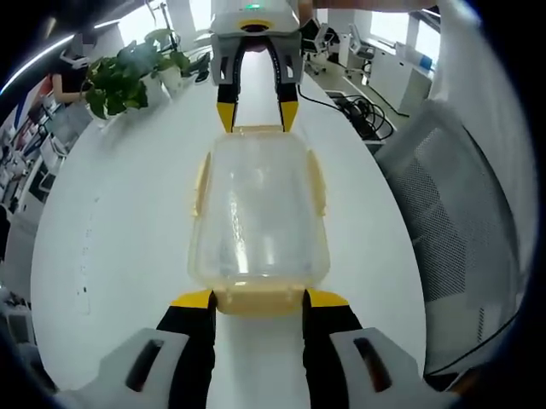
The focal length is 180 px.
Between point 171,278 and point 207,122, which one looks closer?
point 171,278

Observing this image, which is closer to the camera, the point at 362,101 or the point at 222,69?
the point at 222,69

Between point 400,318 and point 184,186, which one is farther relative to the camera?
point 184,186

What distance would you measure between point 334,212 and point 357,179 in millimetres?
80

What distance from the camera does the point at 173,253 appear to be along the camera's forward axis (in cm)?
23.1

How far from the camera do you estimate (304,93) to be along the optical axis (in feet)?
1.394

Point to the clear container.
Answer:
[258,214]

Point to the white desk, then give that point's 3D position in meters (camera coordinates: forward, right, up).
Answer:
(128,221), at (0.264, -0.264, -0.027)

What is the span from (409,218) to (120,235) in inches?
20.59

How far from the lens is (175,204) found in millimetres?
270

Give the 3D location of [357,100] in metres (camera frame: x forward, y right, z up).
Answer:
(0.535, 0.327, 0.394)

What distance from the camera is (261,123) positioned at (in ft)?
1.180

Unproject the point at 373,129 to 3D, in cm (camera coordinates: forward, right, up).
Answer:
(48.1, 33.8, 25.2)

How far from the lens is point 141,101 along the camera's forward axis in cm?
38.0

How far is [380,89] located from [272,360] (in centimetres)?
301.4

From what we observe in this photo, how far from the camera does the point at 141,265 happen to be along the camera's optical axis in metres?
0.223

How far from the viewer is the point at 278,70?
15.6 centimetres

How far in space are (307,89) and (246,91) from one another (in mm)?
176

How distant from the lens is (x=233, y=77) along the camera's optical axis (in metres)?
0.159
